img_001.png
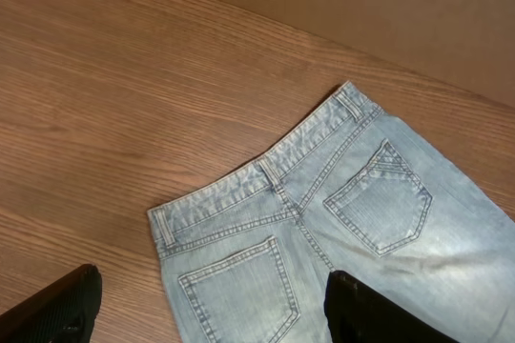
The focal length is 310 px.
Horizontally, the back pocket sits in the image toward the right.
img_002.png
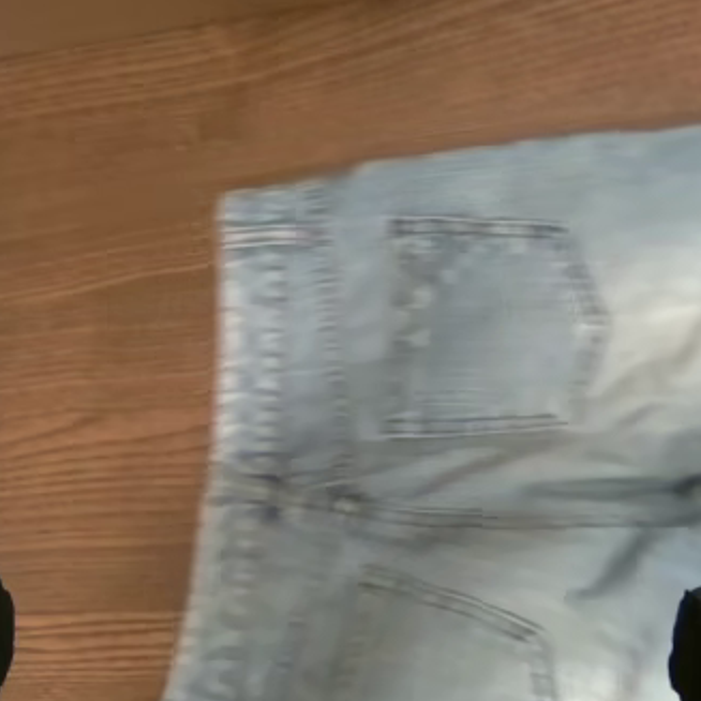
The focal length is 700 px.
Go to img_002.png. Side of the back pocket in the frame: right.
